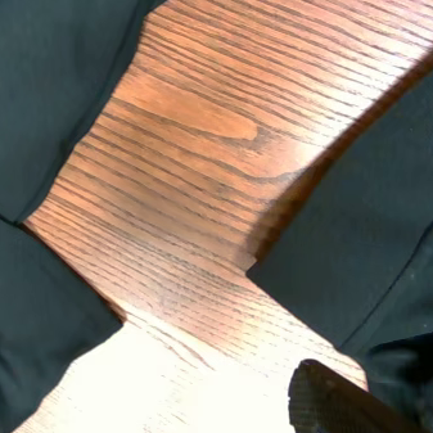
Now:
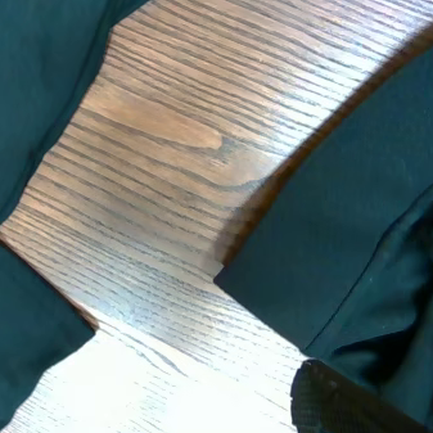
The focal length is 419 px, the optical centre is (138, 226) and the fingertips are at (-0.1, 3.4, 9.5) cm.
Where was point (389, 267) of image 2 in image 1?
[432, 263]
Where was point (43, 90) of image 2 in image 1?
[75, 79]
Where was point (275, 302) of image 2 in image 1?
[311, 298]
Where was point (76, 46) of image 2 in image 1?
[110, 35]
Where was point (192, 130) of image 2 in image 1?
[226, 120]
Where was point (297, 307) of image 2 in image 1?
[333, 303]
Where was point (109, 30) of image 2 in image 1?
[144, 18]
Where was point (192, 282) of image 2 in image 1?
[222, 275]
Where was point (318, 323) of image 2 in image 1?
[354, 320]
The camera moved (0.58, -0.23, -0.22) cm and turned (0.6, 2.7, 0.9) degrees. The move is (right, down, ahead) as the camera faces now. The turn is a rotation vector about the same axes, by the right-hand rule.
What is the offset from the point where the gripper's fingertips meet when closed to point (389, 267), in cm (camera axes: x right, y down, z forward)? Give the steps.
Match in image 1: (432, 263)
Lens distortion: small
Corrected for the turn = (432, 263) rotated by (-0.6, -2.7, -0.9) degrees = (404, 262)
Parallax in x = 404 − 389 = 15 px
Pixels from centre = 404 − 138 = 266 px
Depth = (focal length × move right − pixels from centre × move ahead) ÷ parallax = (419 × 0.58 − 266 × (-0.22)) ÷ 15 = (243.02 − (-58.52)) ÷ 15 = 301.54 ÷ 15 = 20.1 cm
Right of the camera ≈ 12.2 cm
Down from the camera ≈ 2.0 cm
From the fingertips = (right, down, depth) − fingertips = (12.2, 2.0, 20.1) − (-0.1, 3.4, 9.5) = (12.3, -1.4, 10.6) cm
Would the fingertips close on that exact spot? no
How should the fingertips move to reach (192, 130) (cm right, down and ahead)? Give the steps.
Match in image 1: (226, 120)
Lens distortion: small
Corrected for the turn = (226, 120) rotated by (-0.6, -2.7, -0.9) degrees = (204, 124)
Parallax in x = 204 − 192 = 12 px
Pixels from centre = 204 − 138 = 66 px
Depth = (focal length × move right − pixels from centre × move ahead) ÷ parallax = (419 × 0.58 − 66 × (-0.22)) ÷ 12 = (243.02 − (-14.52)) ÷ 12 = 257.54 ÷ 12 = 21.5 cm
Right of the camera = (x − centre x) × depth ÷ focal length = (192 − 138) × 21.5 ÷ 419 = 2.8 cm
Down from the camera = (y − centre y) × depth ÷ focal length = (130 − 226) × 21.5 ÷ 419 = -4.9 cm
From the fingertips = (right, down, depth) − fingertips = (2.8, -4.9, 21.5) − (-0.1, 3.4, 9.5) = (2.9, -8.3, 12.0) cm
Would the fingertips close on that exact spot? no
